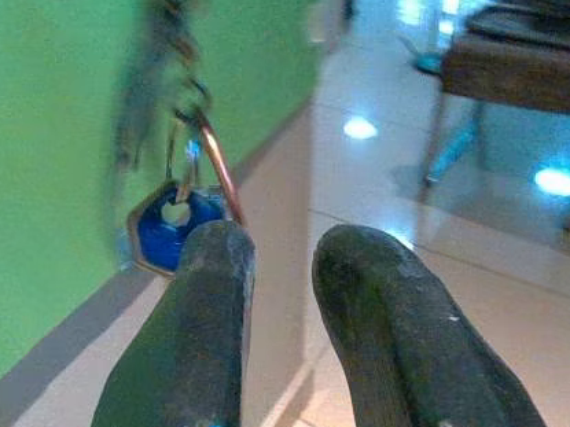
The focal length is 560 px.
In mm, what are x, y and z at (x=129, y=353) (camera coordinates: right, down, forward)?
(-19, 17, 66)

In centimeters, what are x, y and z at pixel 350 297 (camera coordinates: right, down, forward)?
(1.0, 1.3, 8.8)

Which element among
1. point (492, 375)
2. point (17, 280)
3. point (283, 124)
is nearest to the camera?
point (492, 375)

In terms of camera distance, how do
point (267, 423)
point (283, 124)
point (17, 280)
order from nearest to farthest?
point (17, 280)
point (283, 124)
point (267, 423)

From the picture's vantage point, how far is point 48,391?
0.416 m

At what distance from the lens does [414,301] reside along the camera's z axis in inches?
2.95

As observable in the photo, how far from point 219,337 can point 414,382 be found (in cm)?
2.3

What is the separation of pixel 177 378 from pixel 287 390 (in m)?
0.924

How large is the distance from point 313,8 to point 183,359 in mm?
574

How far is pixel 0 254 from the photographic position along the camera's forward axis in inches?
12.77

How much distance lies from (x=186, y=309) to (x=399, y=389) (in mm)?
27

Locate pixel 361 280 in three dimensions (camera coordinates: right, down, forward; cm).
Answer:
(1.1, 1.0, 8.5)

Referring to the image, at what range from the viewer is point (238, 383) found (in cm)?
6.4

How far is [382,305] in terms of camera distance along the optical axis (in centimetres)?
7.7

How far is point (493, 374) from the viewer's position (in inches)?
2.54

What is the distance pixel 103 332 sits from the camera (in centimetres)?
45.6

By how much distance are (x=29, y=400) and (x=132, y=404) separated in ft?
1.309

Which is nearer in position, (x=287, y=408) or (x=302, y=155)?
(x=302, y=155)

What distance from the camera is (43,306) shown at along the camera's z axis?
37.1cm

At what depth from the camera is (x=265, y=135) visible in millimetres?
583

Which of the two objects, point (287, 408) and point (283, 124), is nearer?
point (283, 124)

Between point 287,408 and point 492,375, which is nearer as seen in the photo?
point 492,375
